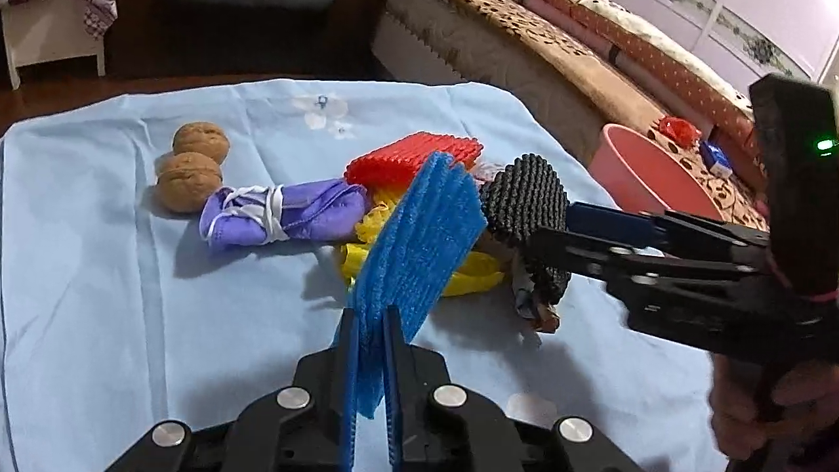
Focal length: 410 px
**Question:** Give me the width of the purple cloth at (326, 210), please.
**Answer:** 1.2 in

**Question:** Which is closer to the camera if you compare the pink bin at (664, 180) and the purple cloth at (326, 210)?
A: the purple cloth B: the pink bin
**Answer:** A

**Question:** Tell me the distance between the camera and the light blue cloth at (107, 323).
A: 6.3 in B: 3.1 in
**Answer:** A

